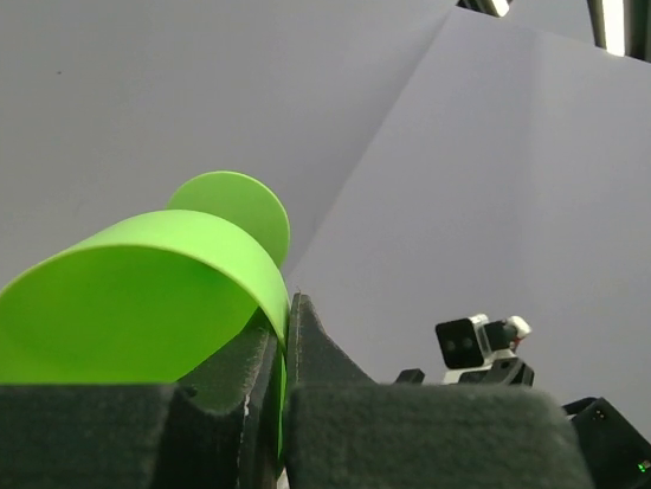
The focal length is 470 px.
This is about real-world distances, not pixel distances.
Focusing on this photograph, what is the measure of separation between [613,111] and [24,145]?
854 millimetres

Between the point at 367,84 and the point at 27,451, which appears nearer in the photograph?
the point at 27,451

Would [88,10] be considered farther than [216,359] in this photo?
Yes

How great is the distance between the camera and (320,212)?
3.394 ft

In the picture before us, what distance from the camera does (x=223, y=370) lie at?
86mm

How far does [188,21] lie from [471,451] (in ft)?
2.20

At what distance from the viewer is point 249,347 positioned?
0.10 meters

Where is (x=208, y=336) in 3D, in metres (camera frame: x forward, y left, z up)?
(0.175, 0.044, -0.035)

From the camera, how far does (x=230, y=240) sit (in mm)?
136

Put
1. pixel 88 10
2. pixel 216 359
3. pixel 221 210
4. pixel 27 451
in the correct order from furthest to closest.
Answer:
pixel 88 10, pixel 221 210, pixel 216 359, pixel 27 451

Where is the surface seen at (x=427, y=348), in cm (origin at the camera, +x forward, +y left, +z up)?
(88.3, -19.3, -19.7)

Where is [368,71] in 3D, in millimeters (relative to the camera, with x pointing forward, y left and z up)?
(878, -81, 326)

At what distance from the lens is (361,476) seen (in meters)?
0.03

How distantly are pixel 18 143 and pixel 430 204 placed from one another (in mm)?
685

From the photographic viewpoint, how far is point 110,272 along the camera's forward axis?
0.514 ft

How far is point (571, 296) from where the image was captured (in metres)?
0.75

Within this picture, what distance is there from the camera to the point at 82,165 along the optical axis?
2.018ft

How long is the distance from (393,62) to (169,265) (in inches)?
33.24

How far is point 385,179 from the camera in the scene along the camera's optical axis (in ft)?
3.21

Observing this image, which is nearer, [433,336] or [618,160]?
[618,160]

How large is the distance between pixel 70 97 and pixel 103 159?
0.10 metres

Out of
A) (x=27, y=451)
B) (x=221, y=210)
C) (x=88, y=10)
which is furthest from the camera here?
(x=88, y=10)

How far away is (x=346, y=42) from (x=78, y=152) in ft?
1.54
